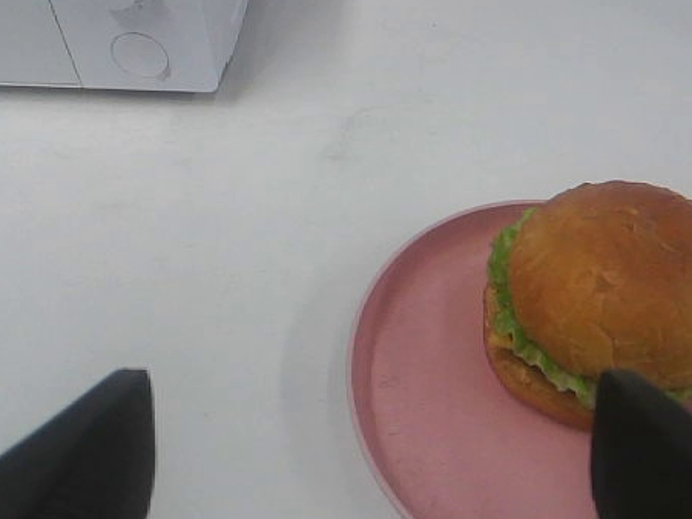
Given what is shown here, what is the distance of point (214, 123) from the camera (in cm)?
52.4

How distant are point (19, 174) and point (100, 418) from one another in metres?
0.45

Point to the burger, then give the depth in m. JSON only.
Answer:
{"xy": [622, 286], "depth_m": 0.316}

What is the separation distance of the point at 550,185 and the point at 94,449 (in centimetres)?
42.1

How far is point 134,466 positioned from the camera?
111mm

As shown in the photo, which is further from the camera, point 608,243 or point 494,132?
point 494,132

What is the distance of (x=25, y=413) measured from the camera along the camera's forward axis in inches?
15.63

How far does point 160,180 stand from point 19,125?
0.383ft

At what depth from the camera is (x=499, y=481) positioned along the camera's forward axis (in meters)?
0.36

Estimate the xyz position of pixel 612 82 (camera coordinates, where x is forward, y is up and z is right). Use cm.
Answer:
(53.9, 12.7, 19.1)

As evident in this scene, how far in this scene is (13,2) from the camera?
475mm

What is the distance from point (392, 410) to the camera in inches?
15.08

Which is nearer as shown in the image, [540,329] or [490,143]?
[540,329]

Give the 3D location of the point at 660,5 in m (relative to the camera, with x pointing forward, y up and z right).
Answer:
(0.594, 0.202, 0.250)

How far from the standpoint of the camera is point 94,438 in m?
0.10

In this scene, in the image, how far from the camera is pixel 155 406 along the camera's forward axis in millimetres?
396

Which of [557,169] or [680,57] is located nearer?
[557,169]

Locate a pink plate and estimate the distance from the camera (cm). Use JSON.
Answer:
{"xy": [422, 392], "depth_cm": 38.9}

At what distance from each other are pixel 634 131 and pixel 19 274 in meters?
0.40
